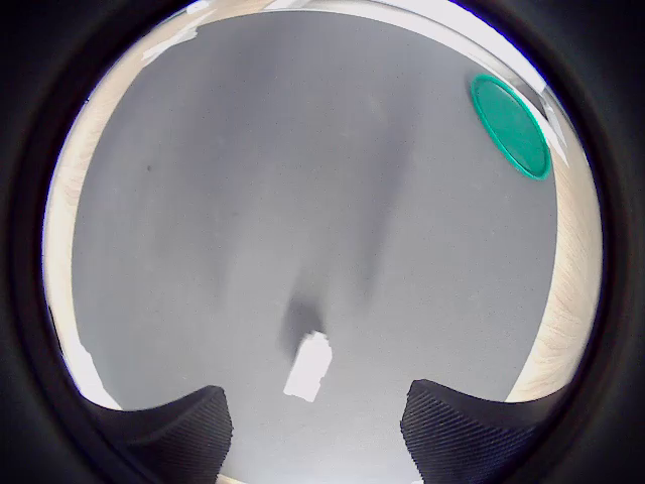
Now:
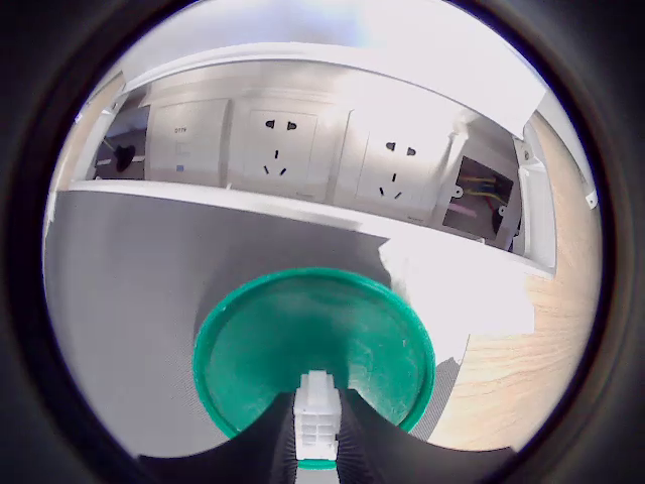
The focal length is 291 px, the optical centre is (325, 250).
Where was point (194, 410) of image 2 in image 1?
[470, 120]
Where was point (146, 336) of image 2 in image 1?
[438, 76]
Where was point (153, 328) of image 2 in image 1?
[443, 74]
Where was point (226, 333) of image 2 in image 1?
[483, 88]
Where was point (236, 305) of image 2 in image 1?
[486, 81]
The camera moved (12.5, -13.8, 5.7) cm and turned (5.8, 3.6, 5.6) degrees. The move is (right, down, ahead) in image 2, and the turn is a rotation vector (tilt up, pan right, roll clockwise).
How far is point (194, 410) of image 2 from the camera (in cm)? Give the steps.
Same point in image 1: (470, 120)
Lens distortion: too large to triangulate
Depth ≈ 8.2 cm
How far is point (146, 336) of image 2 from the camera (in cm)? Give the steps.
Same point in image 1: (438, 76)
Lens distortion: too large to triangulate
Depth ≈ 8.4 cm
